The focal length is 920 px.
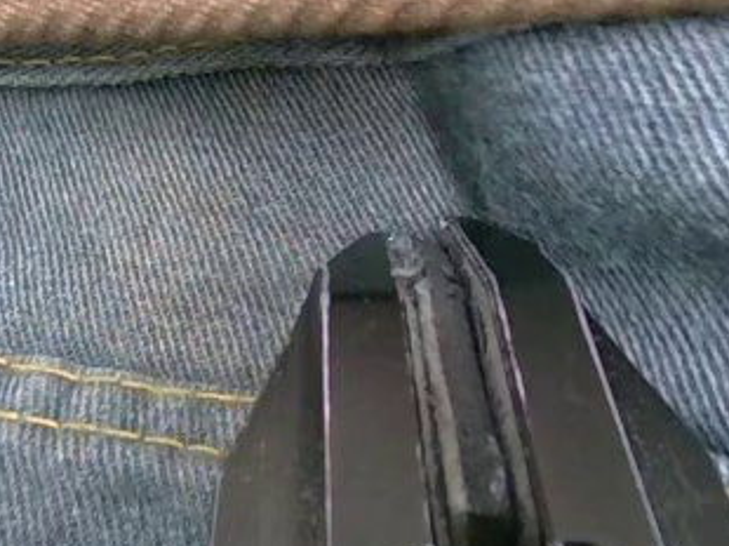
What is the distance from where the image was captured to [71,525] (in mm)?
94

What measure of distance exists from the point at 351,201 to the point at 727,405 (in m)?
0.043

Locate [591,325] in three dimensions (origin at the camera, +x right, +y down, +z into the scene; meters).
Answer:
(0.018, 0.004, 0.072)

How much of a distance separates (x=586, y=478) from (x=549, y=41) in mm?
39

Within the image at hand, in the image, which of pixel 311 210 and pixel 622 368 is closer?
pixel 622 368

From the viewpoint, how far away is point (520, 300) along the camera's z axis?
0.073m

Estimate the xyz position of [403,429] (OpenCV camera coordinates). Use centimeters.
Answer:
(0.3, 1.0, 6.4)

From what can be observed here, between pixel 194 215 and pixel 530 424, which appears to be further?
pixel 194 215

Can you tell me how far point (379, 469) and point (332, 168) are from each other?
48 mm

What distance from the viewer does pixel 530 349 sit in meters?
0.069

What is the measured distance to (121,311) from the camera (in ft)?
0.334

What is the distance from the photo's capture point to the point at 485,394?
0.069 meters

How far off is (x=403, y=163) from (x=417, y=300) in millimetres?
29

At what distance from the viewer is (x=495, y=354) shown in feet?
0.227

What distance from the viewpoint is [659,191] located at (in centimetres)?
7.8

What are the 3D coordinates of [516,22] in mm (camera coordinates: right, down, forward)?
(13, -22, 79)

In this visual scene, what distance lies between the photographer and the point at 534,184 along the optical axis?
0.288ft

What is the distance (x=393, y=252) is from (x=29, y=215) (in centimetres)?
5.0

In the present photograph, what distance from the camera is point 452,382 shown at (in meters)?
0.069

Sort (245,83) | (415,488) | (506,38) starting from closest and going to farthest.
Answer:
(415,488) → (506,38) → (245,83)

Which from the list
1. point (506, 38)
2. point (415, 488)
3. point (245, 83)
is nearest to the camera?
point (415, 488)

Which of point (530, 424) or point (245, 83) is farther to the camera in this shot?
point (245, 83)
